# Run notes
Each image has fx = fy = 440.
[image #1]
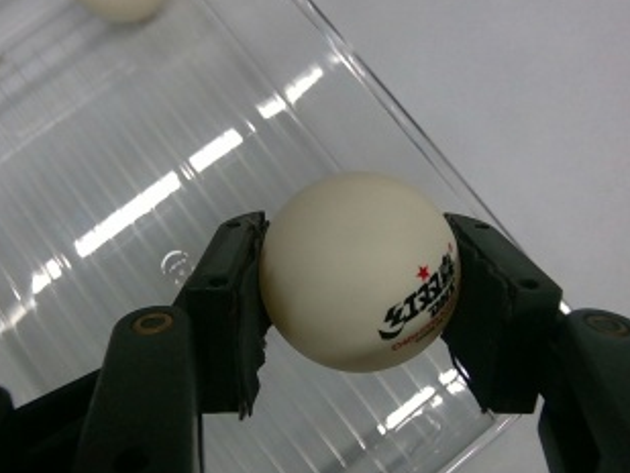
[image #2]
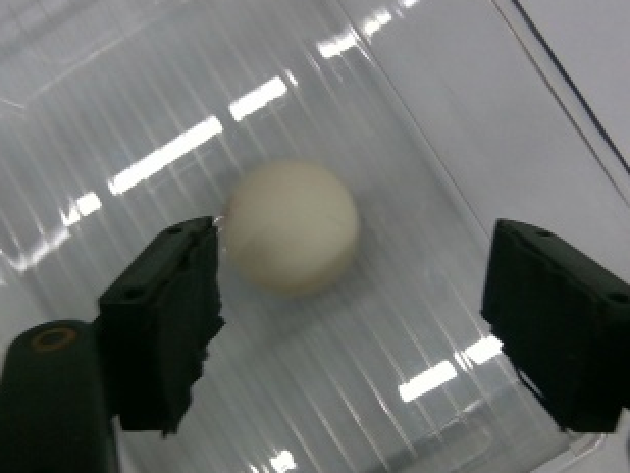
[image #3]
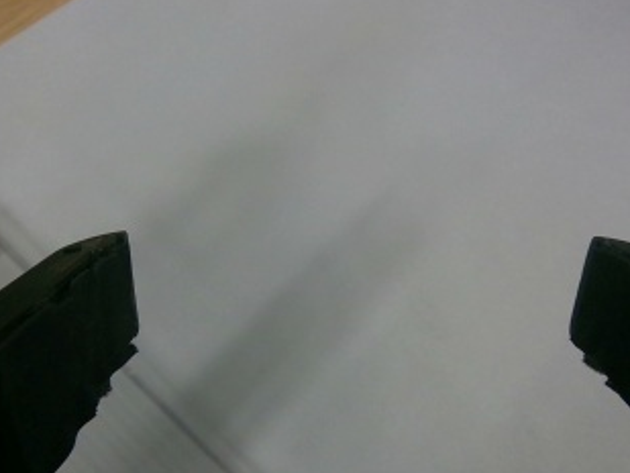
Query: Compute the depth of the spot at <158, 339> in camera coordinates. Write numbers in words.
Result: twenty-two centimetres
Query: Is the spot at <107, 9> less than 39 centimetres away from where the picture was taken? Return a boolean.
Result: true
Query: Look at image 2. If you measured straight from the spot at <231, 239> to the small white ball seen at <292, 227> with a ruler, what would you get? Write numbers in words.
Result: two centimetres
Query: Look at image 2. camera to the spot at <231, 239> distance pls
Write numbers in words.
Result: fourteen centimetres
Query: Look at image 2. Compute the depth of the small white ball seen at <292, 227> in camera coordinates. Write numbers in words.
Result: fourteen centimetres
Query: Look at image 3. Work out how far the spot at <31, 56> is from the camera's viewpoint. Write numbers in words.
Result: twenty-seven centimetres
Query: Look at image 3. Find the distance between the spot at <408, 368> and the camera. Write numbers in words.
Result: twenty-two centimetres
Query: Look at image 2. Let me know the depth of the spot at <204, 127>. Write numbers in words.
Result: sixteen centimetres
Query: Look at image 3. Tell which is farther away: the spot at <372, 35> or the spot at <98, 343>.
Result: the spot at <372, 35>
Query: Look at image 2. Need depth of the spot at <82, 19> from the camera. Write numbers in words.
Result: sixteen centimetres
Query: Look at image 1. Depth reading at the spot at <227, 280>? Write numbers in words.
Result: eight centimetres
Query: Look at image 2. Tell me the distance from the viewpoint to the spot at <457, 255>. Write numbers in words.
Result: sixteen centimetres
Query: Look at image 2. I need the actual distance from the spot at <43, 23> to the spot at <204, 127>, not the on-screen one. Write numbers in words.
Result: seven centimetres
